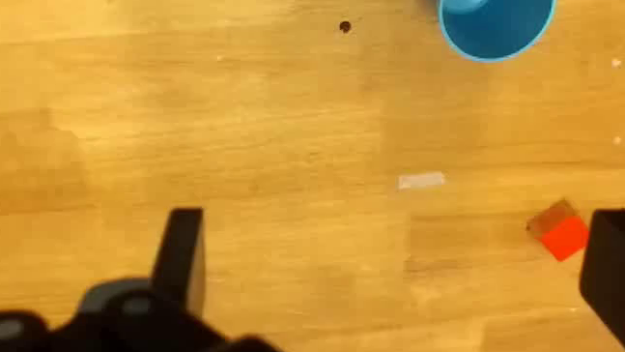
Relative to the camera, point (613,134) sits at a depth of 61.5 cm.
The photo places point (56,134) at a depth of 57.6 cm.
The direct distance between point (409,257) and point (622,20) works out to 26.4 cm.
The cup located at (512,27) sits 52.3 cm from the camera.
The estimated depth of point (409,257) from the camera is 65.6 cm.
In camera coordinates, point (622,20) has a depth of 57.1 cm.
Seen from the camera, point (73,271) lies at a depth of 63.6 cm.
